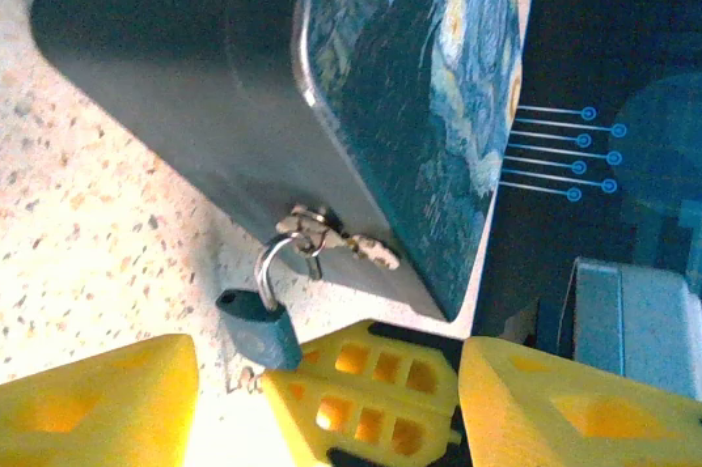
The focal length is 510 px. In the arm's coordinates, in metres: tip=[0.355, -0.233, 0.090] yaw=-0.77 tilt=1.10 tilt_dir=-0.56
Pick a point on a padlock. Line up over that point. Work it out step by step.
Padlock: pixel (258, 322)
Spot straight below the gripper: (54, 269)
Offset right in the image ≈ 0.039 m
Offset up in the image ≈ -0.026 m
Image right, in the arm's axes = (cos(yaw), sin(yaw)) = (cos(-0.77), sin(-0.77)) = (0.718, -0.696)
Image up, in the arm's axes = (-sin(yaw), cos(yaw)) = (0.696, 0.718)
Move = offset right * image right + offset up * image up = 0.039 * (0.718, -0.696) + (-0.026) * (0.696, 0.718) = (0.010, -0.046) m
Target = tip + move = (0.355, -0.233) + (0.010, -0.046) = (0.365, -0.279) m
Length of the move = sqrt(0.010^2 + (-0.046)^2) = 0.047 m
Lined up before the move (within 0.02 m)? 0.047 >= 0.02, so no
